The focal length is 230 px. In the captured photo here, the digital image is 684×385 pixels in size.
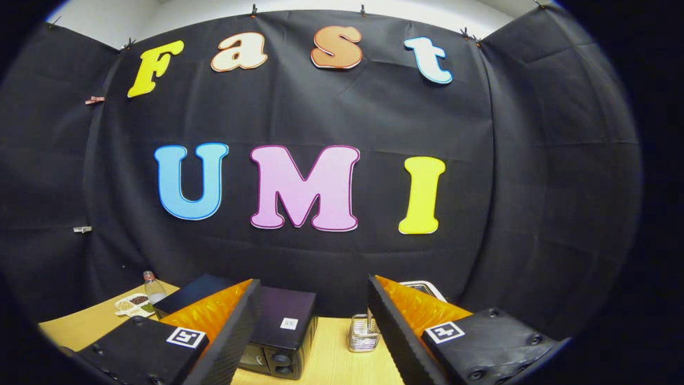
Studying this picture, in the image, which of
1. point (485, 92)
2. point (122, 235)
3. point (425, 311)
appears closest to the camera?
point (425, 311)

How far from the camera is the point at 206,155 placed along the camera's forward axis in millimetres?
687

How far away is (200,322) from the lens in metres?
0.075

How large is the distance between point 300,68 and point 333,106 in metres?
0.217

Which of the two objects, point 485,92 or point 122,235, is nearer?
point 122,235

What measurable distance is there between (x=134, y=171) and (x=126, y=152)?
11.7 cm

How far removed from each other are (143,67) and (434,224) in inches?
59.16

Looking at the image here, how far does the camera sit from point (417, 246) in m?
0.780

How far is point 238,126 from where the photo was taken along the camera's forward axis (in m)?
0.696

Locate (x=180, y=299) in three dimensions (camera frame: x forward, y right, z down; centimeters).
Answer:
(36.8, -35.3, 28.6)

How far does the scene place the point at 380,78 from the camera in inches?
28.95

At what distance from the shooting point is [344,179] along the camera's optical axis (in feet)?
2.427

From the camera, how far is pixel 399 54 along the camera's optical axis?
73.6 centimetres

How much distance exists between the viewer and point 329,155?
0.731 m

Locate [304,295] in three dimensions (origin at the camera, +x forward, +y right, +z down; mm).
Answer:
(487, -82, 281)

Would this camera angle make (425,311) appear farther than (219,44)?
No

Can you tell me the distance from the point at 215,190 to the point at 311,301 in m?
0.525

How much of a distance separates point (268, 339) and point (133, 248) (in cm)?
83.2

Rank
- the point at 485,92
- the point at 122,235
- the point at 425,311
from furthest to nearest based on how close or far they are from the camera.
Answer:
the point at 485,92
the point at 122,235
the point at 425,311

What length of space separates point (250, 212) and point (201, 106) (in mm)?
487

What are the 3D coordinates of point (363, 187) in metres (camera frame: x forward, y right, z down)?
(0.749, 0.070, -0.017)

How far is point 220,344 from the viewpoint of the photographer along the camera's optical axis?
6.2cm

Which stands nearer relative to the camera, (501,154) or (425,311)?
(425,311)
